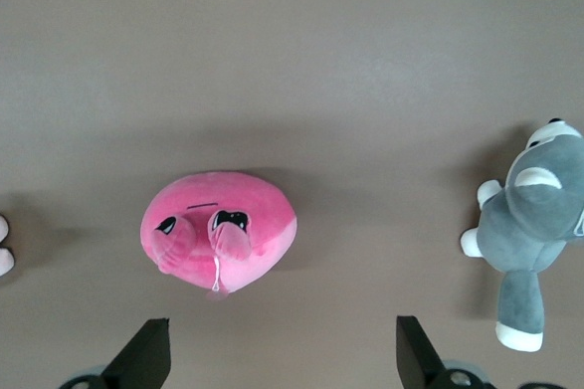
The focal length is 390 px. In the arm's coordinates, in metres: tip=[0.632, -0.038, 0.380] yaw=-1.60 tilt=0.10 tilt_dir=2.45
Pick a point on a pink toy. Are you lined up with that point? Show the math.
Pink toy: at (217, 229)
Going straight down, the gripper lands at: (315, 172)
Error right in the picture ≈ -0.089 m
Error up in the picture ≈ -0.026 m
Picture right, in the arm's axes = (cos(yaw), sin(yaw)) = (cos(-1.60), sin(-1.60)) = (-0.029, -1.000)
Picture up, in the arm's axes = (-sin(yaw), cos(yaw)) = (1.000, -0.029)
Move = error right × picture right + error up × picture up = -0.089 × (-0.029, -1.000) + (-0.026) × (1.000, -0.029) = (-0.023, 0.090) m
Goal = tip + move = (0.632, -0.038) + (-0.023, 0.090) = (0.609, 0.052) m
Length of the move = √((-0.023)² + 0.090²) = 0.093 m
Lined up (within 0.02 m)? 0.093 ≥ 0.02, so no
